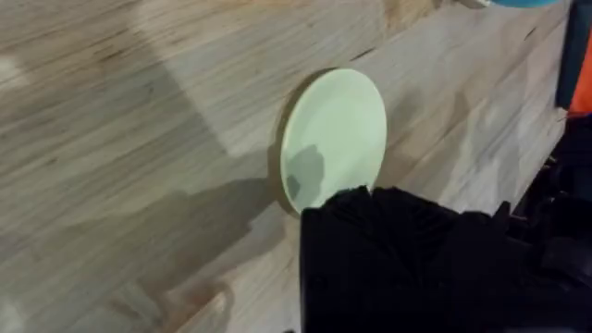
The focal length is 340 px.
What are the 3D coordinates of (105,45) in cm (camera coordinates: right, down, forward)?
(-7.9, -5.2, 14.2)

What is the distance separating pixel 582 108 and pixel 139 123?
0.899 meters

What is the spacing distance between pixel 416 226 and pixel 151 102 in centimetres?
13.8

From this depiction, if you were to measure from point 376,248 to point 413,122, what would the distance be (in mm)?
219

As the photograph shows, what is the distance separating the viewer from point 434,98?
347mm

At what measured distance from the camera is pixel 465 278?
0.126 meters

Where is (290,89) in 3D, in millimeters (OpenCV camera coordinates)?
(-2, -51, 215)

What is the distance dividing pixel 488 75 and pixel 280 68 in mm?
348

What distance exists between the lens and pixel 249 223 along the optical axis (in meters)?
0.215

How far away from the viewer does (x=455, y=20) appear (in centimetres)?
34.1

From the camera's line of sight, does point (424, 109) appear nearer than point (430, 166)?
Yes

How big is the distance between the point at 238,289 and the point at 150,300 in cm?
5.8

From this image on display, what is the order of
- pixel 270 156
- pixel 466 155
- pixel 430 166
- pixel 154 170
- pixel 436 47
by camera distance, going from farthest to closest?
1. pixel 466 155
2. pixel 430 166
3. pixel 436 47
4. pixel 270 156
5. pixel 154 170

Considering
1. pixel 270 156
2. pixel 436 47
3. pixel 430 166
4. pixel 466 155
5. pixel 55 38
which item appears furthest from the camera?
pixel 466 155

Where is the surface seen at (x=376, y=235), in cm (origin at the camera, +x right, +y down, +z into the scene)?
(3.7, 2.9, 15.0)

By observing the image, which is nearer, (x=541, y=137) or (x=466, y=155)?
(x=466, y=155)

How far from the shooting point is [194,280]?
197 millimetres

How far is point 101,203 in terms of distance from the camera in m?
0.153

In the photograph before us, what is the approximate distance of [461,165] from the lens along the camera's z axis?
1.430ft

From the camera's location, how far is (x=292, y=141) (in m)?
0.223

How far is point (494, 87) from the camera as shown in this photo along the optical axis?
1.488 ft

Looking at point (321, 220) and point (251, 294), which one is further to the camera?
point (251, 294)

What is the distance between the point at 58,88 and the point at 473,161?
47.3cm
